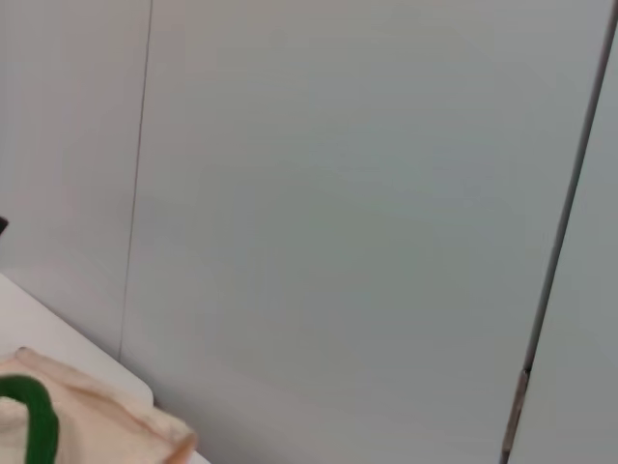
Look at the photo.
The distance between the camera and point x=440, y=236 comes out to 0.34 m.
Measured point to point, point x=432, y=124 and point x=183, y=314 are 0.29 m apart.
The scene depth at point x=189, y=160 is 0.49 m.
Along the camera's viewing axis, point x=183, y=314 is 0.51 m out.
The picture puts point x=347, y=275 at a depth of 0.39 m.
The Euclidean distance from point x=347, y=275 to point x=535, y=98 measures 0.16 m.
